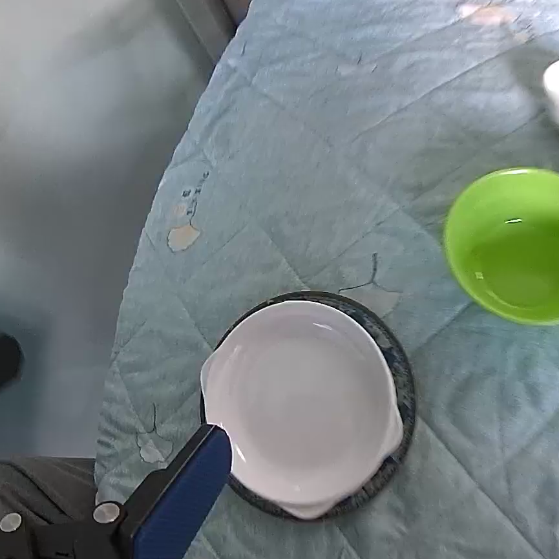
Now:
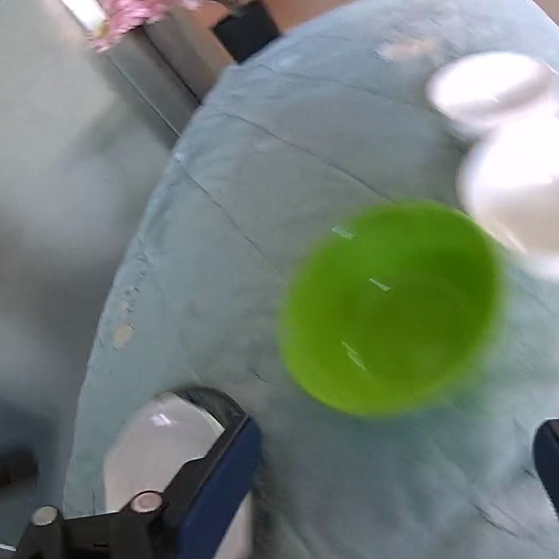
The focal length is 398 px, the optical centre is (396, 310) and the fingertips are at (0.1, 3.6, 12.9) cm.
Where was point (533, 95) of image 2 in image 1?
out of view
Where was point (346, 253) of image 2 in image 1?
[490, 198]
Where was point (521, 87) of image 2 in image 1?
out of view
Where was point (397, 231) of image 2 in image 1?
[535, 193]
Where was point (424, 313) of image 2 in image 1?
[536, 254]
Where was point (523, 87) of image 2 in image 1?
out of view
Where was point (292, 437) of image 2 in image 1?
[423, 340]
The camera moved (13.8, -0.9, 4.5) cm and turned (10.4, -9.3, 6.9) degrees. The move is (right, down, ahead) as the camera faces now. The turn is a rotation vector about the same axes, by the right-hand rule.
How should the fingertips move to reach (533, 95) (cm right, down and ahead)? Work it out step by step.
In image 1: out of view, so can't triangulate
Estimated depth ~ 25.1 cm
Right of the camera ~ 10.2 cm
Down from the camera ~ -15.9 cm
Offset = (right, down, depth) - fingertips = (10.2, -15.9, 25.1) - (0.1, 3.6, 12.9) = (10.1, -19.5, 12.2) cm
Between the fingers? no
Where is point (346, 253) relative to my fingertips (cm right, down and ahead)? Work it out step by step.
In image 1: (490, 198)
Lens distortion: small
Corrected for the turn = (490, 198) rotated by (-10.4, 9.3, -6.9) degrees = (546, 255)
Disparity in x = 546 - 346 = 200 px
Pixels from centre = 546 - 396 = 150 px
Depth = (focal length * move right - pixels from centre * move ahead) / disparity = (398 * 13.8 - 150 * 4.5) / 200 = (5492.4 - 675) / 200 = 4817.4 / 200 = 24.1 cm
Right of the camera = (x - centre x) * depth / focal length = (346 - 396) * 24.1 / 398 = -3.0 cm
Down from the camera = (y - centre y) * depth / focal length = (253 - 310) * 24.1 / 398 = -3.5 cm
Offset = (right, down, depth) - fingertips = (-3.0, -3.5, 24.1) - (0.1, 3.6, 12.9) = (-3.1, -7.1, 11.2) cm
Between the fingers? no
